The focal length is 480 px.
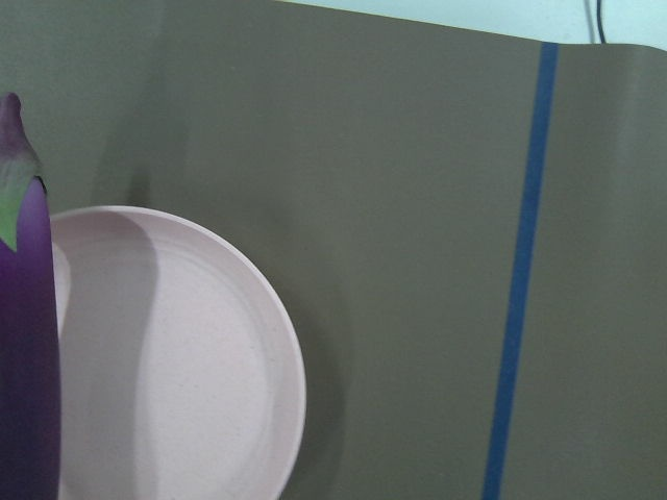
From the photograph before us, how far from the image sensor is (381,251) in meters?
0.277

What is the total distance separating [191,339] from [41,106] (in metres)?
0.159

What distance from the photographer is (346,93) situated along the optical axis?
281mm

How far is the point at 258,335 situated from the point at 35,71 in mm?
200

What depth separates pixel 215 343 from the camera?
0.268m

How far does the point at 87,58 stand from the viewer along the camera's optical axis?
0.917 ft

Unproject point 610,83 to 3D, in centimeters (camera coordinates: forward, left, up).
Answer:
(28.5, -16.3, 10.0)

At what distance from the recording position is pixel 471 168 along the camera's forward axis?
281 mm

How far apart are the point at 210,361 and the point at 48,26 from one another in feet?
0.710

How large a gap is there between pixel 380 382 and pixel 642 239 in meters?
0.173

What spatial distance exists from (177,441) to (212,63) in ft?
0.706

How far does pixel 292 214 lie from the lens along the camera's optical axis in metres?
0.277

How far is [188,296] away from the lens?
0.879 ft

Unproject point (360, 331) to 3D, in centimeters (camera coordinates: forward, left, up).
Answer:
(27.4, -1.5, -4.5)

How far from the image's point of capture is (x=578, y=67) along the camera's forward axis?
286mm

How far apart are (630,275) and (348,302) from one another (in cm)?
16.3

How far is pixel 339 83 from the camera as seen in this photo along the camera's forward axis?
11.09 inches

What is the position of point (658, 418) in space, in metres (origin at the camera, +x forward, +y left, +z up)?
(0.274, -0.185, -0.095)
